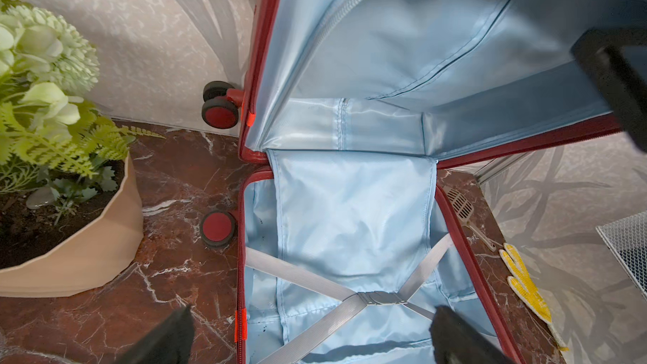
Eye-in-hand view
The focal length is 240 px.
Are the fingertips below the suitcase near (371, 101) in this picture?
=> Yes.
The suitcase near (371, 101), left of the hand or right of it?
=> right
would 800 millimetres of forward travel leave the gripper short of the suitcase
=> No.
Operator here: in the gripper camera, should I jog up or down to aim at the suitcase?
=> up
